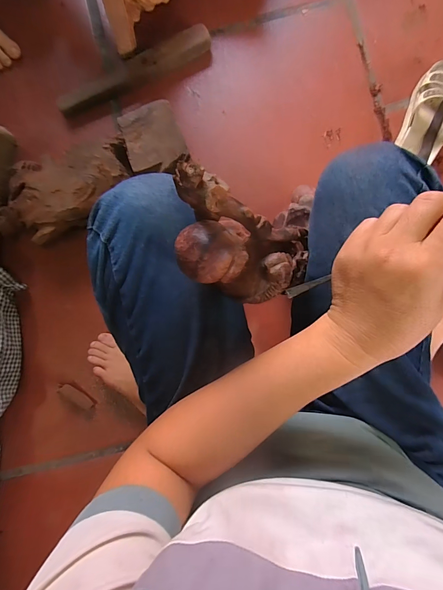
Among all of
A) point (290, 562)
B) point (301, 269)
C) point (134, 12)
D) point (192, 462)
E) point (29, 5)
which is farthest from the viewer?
point (29, 5)

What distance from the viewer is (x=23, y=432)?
1.973ft

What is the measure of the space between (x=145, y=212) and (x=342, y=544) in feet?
0.953

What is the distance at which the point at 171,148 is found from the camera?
1.728 feet

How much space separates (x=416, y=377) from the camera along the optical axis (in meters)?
0.318

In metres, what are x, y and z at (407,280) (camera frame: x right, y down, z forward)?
(0.116, -0.009, 0.192)

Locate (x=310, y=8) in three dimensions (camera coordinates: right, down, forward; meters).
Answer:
(0.178, -0.577, 0.624)

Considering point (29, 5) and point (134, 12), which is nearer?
point (134, 12)

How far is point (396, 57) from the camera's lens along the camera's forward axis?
607mm

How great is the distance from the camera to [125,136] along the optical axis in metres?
0.535

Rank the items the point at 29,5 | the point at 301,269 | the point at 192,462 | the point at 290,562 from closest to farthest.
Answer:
the point at 290,562 → the point at 192,462 → the point at 301,269 → the point at 29,5

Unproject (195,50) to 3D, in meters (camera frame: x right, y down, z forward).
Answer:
(-0.050, -0.478, 0.604)

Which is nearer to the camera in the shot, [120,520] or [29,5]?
[120,520]

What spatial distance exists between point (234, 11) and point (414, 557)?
93.8 cm

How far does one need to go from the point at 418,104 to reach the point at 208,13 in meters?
0.474

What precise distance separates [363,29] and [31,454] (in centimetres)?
106.3

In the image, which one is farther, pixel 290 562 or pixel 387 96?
pixel 387 96

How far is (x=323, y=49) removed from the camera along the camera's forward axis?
0.616 meters

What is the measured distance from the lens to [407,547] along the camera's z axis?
0.203 metres

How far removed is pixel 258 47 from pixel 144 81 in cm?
23.8

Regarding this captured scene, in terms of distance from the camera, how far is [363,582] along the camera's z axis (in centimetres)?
18.8

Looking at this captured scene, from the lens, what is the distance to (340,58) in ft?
2.020

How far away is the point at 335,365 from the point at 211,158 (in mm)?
523
